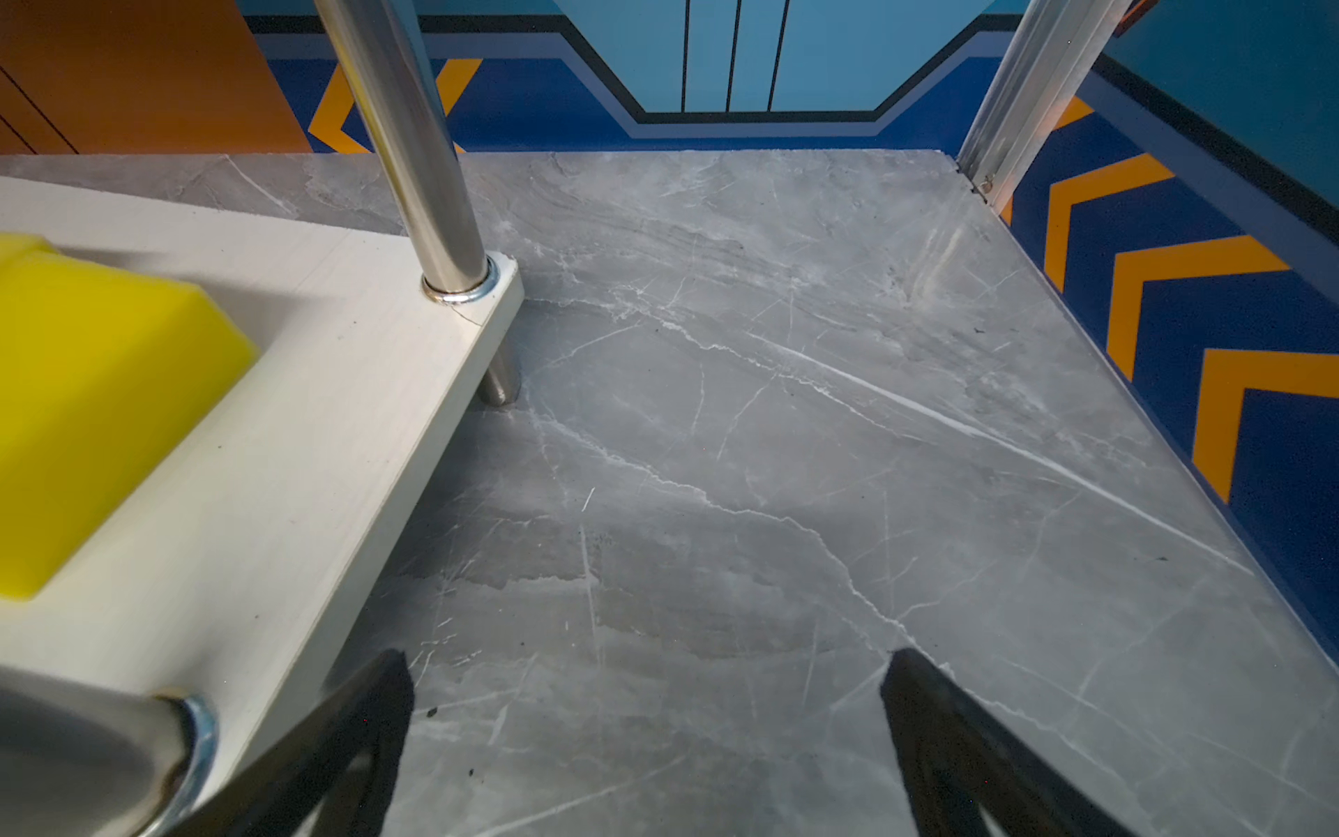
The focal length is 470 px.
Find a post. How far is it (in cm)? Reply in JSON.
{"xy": [397, 100], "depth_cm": 13.6}
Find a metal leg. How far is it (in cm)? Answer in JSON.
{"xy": [499, 388], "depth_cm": 22.9}
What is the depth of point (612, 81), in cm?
37.7
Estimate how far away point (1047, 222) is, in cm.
37.2
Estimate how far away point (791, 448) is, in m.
0.227
